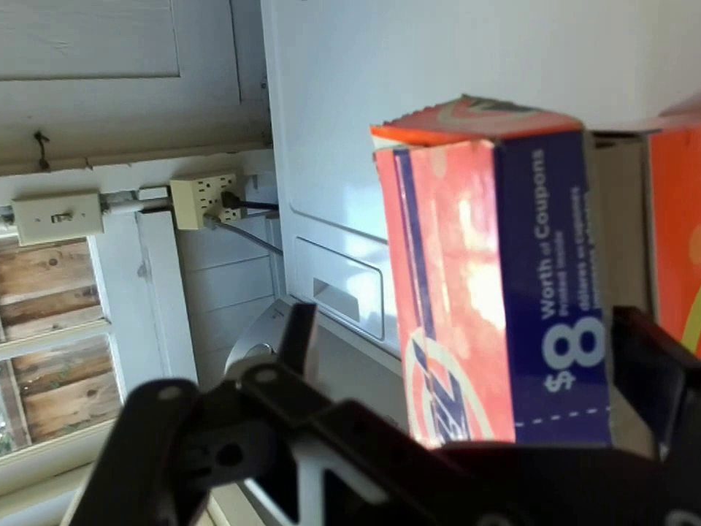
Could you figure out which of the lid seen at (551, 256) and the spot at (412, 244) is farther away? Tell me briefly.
The spot at (412, 244).
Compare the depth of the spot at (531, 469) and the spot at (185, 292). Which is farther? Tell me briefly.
The spot at (185, 292) is more distant.
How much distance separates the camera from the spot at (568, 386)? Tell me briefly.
Around 0.157 m.
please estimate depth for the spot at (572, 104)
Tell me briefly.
0.390 m.
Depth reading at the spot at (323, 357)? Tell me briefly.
0.694 m, roughly.
